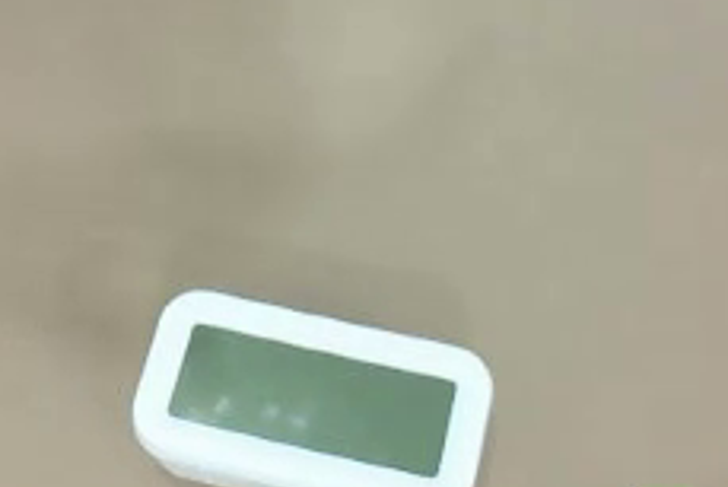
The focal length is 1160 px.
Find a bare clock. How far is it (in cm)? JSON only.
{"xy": [316, 409], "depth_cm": 44.3}
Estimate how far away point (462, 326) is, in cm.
50.6
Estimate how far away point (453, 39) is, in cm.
57.5
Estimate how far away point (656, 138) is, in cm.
54.5
